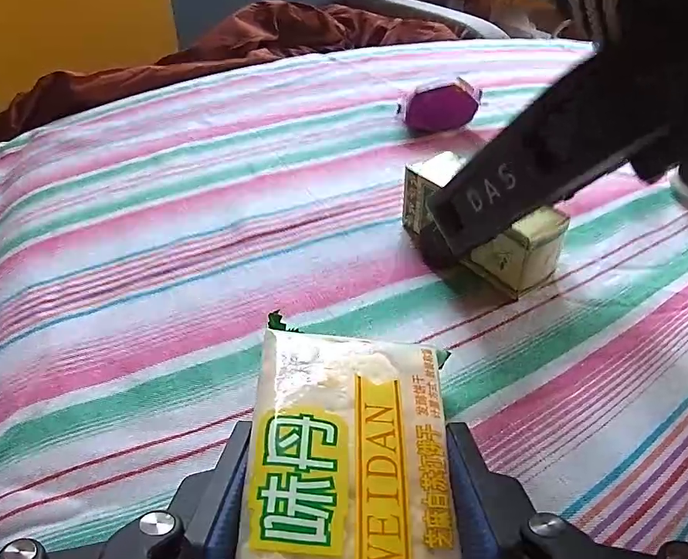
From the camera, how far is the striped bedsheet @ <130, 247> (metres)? 0.207
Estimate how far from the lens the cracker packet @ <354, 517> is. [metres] 0.084
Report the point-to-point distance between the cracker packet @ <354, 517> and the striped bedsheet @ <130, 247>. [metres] 0.172
